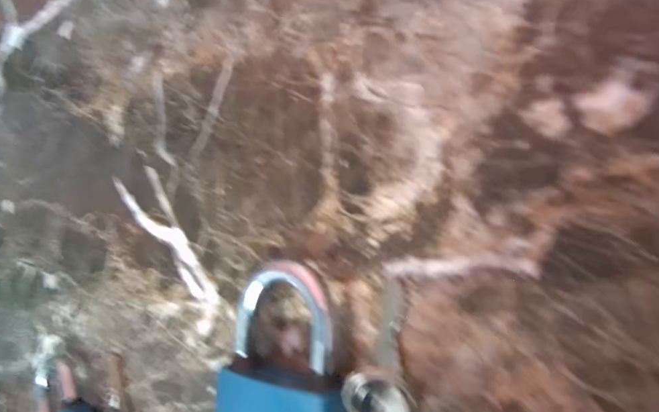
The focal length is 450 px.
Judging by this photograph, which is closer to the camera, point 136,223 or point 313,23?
point 313,23

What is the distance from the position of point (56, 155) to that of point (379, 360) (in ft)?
0.662

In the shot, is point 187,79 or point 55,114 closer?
point 187,79

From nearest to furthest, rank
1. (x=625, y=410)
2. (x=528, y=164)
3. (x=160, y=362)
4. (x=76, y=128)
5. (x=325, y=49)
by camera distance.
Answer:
1. (x=625, y=410)
2. (x=528, y=164)
3. (x=325, y=49)
4. (x=160, y=362)
5. (x=76, y=128)

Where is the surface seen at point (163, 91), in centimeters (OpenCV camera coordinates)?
(-6.1, -4.0, 20.0)

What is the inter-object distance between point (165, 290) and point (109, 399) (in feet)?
0.186

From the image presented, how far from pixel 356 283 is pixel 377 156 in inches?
1.35

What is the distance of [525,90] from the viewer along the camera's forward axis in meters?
0.103

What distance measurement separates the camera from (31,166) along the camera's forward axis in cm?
27.1

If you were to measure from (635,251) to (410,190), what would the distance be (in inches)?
2.27

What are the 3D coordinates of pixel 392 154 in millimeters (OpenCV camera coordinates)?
(18, -13, 126)

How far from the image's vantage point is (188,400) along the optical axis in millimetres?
174

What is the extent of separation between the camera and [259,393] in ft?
0.418

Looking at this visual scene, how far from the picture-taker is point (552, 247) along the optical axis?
0.309 feet

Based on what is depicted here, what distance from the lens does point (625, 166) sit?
86 millimetres

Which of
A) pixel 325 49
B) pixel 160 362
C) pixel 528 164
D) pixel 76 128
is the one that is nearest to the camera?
pixel 528 164

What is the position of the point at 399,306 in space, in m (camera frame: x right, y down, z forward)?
(0.019, 0.026, 0.119)

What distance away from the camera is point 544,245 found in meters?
0.095

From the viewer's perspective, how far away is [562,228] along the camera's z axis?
0.093m

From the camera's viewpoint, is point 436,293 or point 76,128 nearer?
point 436,293

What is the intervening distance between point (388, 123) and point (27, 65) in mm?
231

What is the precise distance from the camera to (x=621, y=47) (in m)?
0.090

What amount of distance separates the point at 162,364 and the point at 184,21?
0.122 meters
